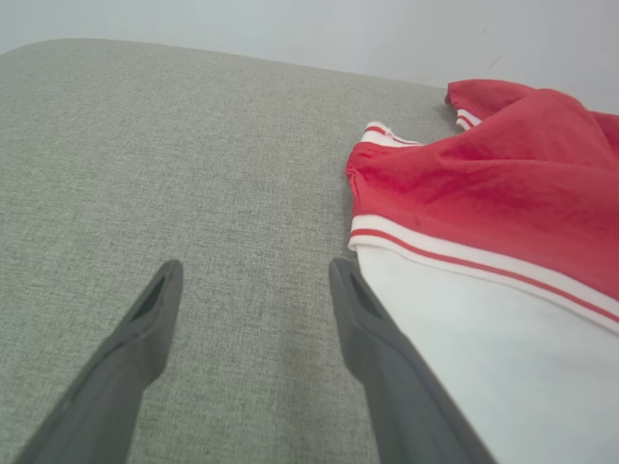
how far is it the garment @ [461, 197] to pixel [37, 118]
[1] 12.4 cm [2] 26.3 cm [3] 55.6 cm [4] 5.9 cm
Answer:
[2]
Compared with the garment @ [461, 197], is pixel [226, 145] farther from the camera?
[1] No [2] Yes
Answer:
[2]
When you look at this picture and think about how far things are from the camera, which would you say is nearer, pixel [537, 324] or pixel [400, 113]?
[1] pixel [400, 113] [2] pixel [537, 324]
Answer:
[2]
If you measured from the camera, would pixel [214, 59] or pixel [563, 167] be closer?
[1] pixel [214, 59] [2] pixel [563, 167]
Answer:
[2]
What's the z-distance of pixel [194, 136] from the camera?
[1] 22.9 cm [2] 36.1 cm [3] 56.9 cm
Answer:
[1]
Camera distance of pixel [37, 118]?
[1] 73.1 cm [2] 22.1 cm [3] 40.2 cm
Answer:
[2]
